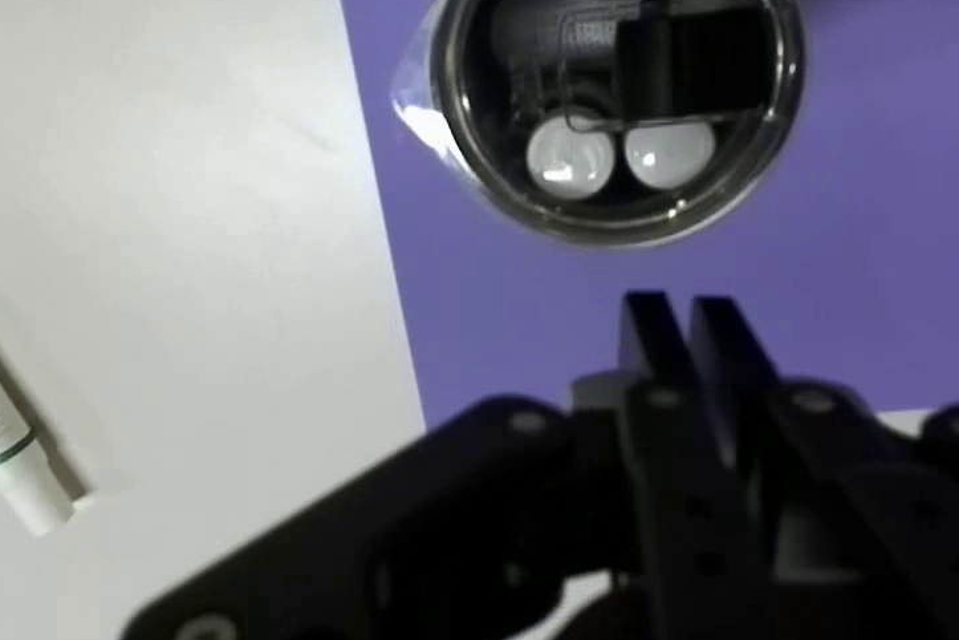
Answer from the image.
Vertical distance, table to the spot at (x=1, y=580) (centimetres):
0
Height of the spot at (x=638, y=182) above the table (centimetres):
9
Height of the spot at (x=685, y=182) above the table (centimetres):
9
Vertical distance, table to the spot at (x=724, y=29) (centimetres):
9
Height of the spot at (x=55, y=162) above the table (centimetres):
0
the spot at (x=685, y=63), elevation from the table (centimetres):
9
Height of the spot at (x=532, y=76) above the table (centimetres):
9
